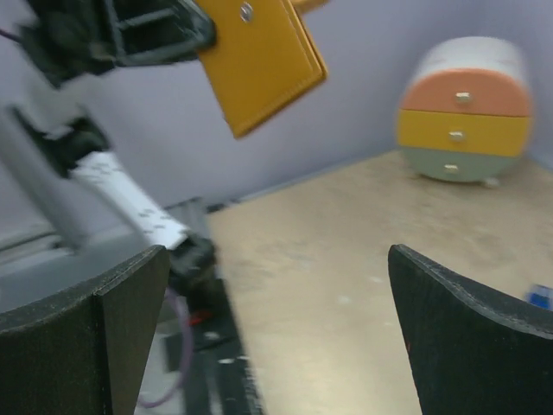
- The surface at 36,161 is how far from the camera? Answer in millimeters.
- Roughly 724 mm.
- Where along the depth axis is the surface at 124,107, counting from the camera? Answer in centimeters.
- Roughly 72.3 cm.
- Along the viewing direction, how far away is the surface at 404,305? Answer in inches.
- Roughly 5.1 in.
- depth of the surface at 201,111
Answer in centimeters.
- Roughly 77.5 cm.
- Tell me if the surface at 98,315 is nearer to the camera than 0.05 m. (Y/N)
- N.
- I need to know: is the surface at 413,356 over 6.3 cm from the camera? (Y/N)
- Y.
